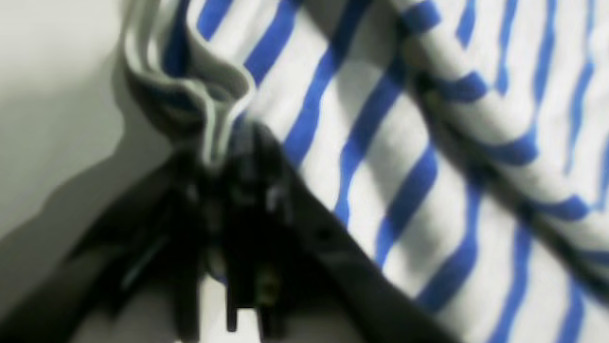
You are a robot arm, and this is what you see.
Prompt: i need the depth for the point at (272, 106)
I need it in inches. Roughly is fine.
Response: Looks like 5 in.

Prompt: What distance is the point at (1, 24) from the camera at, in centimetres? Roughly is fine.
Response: Estimated at 10 cm.

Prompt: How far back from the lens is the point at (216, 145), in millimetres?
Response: Estimated at 106 mm.

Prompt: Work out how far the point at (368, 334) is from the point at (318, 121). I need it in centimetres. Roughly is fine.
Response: 8 cm or so.

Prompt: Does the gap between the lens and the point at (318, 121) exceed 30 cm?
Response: no

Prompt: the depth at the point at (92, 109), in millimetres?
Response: I'd estimate 113 mm.

